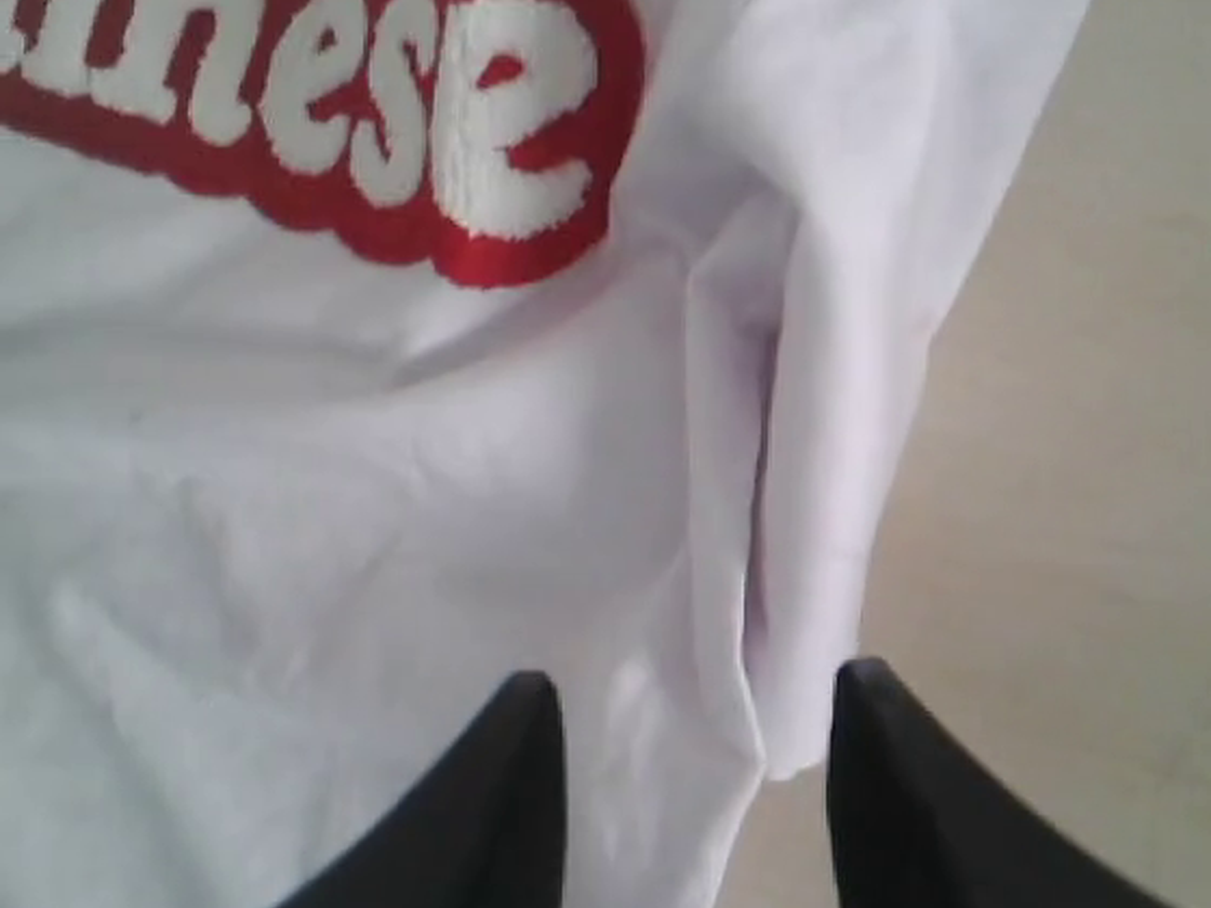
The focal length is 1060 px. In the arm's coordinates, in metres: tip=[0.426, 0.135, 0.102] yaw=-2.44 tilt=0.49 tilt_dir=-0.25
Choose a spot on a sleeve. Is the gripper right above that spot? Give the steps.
Sleeve: pixel (842, 418)
Spot straight below the gripper: (831, 652)
Error right in the image ≈ 0.002 m
Error up in the image ≈ 0.047 m
Image right, in the arm's axes = (cos(yaw), sin(yaw)) = (cos(-2.44), sin(-2.44)) = (-0.764, -0.645)
Image up, in the arm's axes = (-sin(yaw), cos(yaw)) = (0.645, -0.764)
Move = error right * image right + error up * image up = 0.002 * (-0.764, -0.645) + 0.047 * (0.645, -0.764) = (0.029, -0.037) m
Goal = tip + move = (0.426, 0.135) + (0.029, -0.037) = (0.455, 0.098) m
Length of the move = sqrt(0.029^2 + (-0.037)^2) = 0.047 m
Lined up (within 0.02 m)? 0.047 >= 0.02, so no
